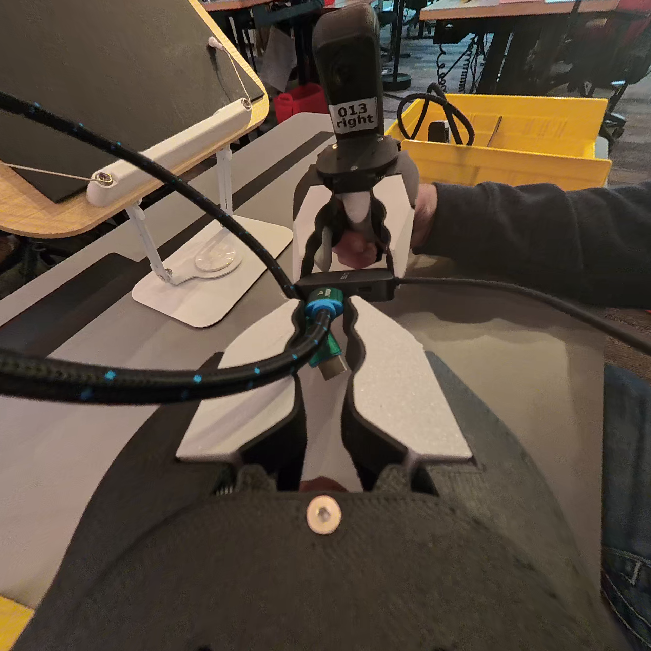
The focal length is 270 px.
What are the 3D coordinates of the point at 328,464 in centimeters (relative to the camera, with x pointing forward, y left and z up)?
(24.5, -0.3, -12.5)

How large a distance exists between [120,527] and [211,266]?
15.72 inches

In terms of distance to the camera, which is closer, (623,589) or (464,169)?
(623,589)

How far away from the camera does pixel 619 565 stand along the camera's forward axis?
19.3cm

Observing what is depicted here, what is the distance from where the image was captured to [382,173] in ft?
0.76

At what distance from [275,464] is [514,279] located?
369 millimetres

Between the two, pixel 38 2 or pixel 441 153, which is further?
pixel 441 153

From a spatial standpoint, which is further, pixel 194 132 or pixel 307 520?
pixel 194 132

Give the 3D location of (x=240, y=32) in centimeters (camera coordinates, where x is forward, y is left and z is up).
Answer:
(225.9, 70.0, 242.4)

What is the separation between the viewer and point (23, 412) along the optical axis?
0.30 metres

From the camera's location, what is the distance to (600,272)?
28.6cm

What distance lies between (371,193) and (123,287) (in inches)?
15.68

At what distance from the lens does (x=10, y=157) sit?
0.20 metres

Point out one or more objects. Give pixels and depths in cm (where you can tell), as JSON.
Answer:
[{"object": "black braided cable", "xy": [141, 382]}, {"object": "dark sleeve", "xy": [528, 239], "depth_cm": 29.2}, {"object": "green HDMI plug", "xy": [322, 294], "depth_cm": 13.5}]

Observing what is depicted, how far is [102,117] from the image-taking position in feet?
0.80

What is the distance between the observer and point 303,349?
8.4 cm

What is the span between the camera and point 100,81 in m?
0.25

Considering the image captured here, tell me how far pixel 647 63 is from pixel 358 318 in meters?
2.71
